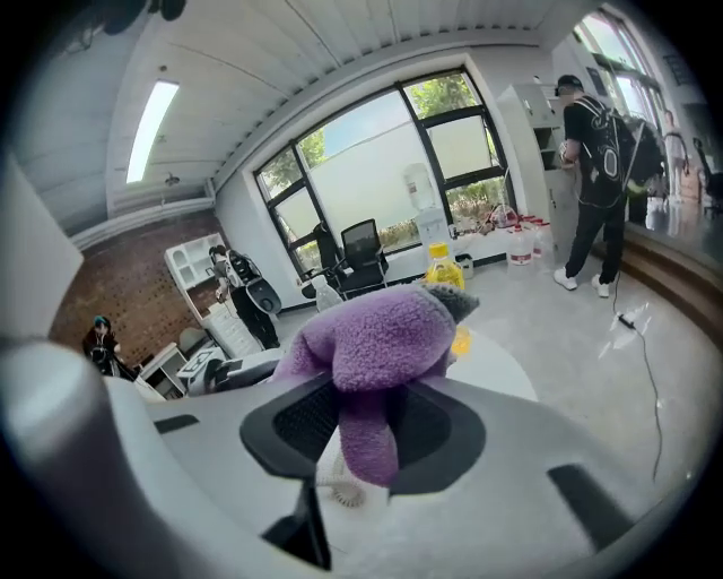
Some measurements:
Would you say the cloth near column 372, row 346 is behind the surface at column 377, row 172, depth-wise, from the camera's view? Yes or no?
no
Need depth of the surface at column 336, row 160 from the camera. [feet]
roughly 7.1 feet
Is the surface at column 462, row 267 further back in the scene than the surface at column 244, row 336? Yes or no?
no
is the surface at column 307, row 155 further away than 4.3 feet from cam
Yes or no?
yes
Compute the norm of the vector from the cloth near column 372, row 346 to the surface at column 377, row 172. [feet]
roughly 8.5 feet
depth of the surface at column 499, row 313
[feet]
roughly 3.8 feet
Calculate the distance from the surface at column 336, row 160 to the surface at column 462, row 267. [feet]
roughly 7.4 feet
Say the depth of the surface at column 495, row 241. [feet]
roughly 5.7 feet
